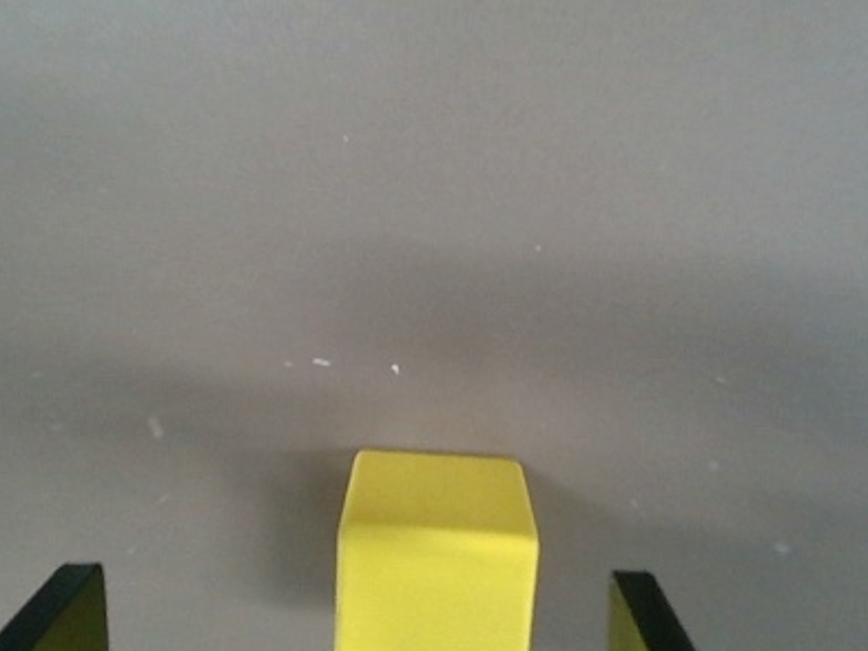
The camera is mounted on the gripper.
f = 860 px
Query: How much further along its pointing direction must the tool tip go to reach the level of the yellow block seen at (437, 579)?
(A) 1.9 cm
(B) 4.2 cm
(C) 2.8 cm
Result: B
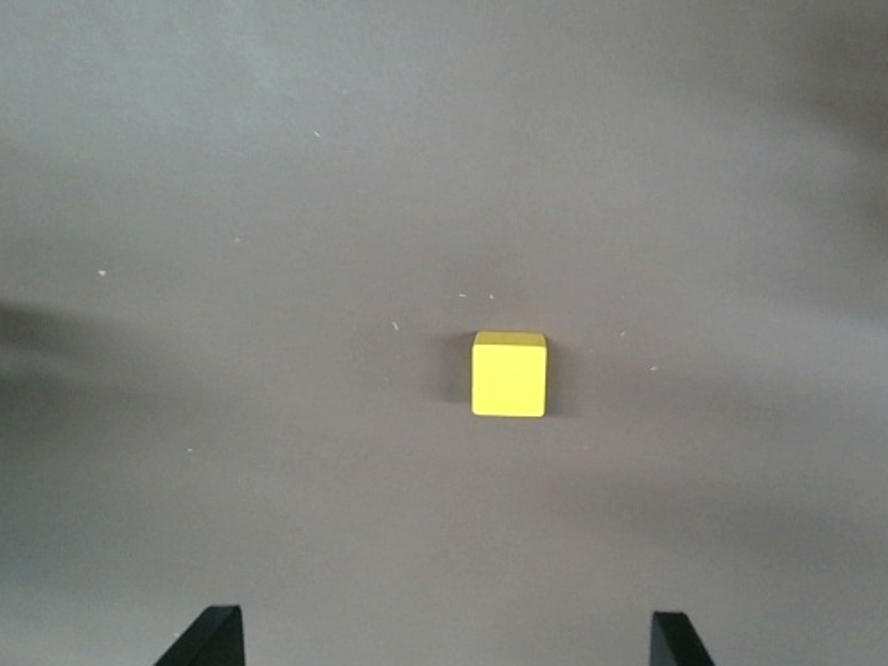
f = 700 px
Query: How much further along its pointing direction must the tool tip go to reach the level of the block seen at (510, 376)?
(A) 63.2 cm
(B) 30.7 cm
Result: B
